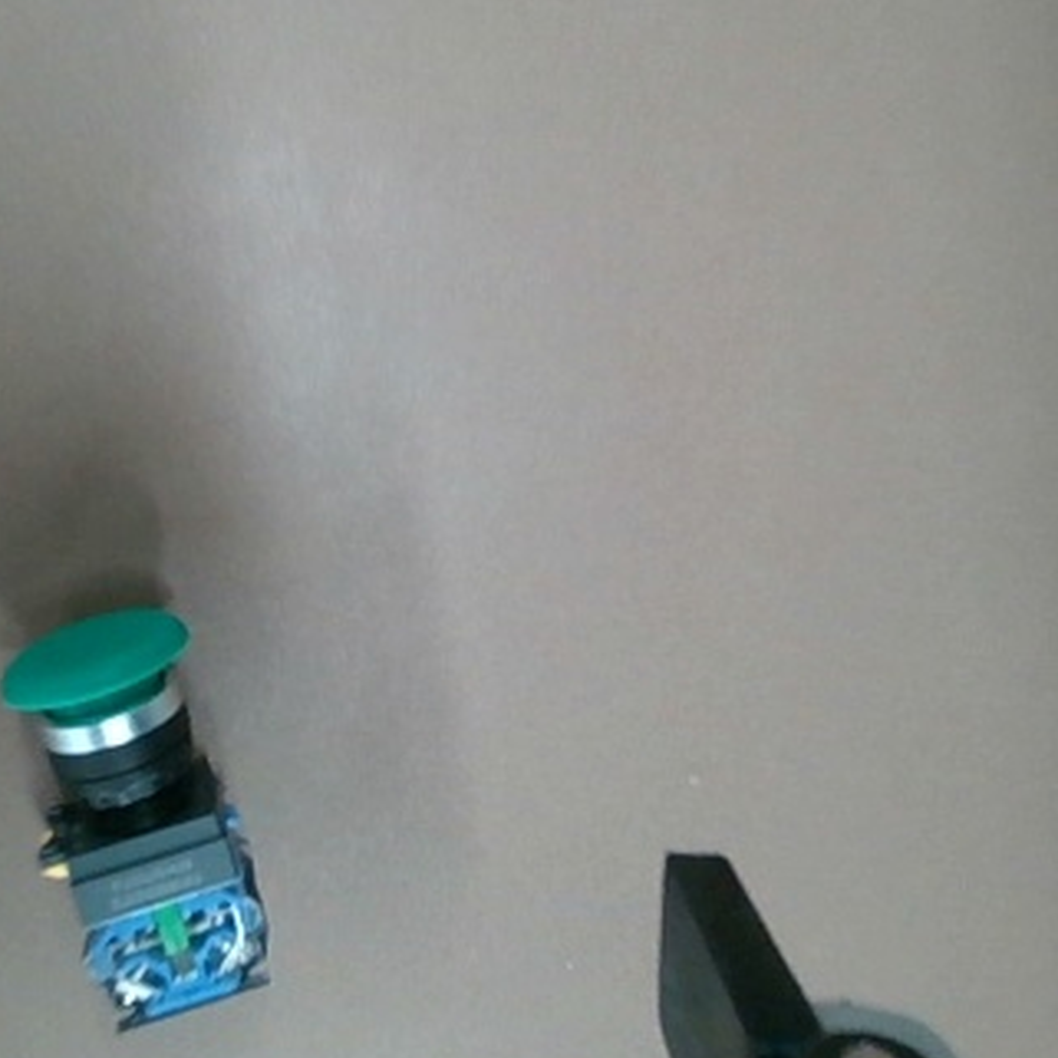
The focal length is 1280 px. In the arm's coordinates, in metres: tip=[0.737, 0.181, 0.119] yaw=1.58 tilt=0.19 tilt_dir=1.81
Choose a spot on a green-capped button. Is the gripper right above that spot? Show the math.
Green-capped button: pixel (100, 664)
Going straight down, the gripper lands at: (227, 652)
Offset right in the picture ~ -0.027 m
Offset up in the picture ~ 0.006 m
Picture right, in the arm's axes = (cos(yaw), sin(yaw)) = (cos(1.58), sin(1.58)) = (-0.009, 1.000)
Picture up, in the arm's axes = (-sin(yaw), cos(yaw)) = (-1.000, -0.009)
Move = offset right * picture right + offset up * picture up = -0.027 * (-0.009, 1.000) + 0.006 * (-1.000, -0.009) = (-0.006, -0.027) m
Goal = tip + move = (0.737, 0.181) + (-0.006, -0.027) = (0.731, 0.154) m
Distance to move = sqrt((-0.006)**2 + (-0.027)**2) = 0.028 m
Lined up (within 0.02 m)? 0.028 >= 0.02, so no
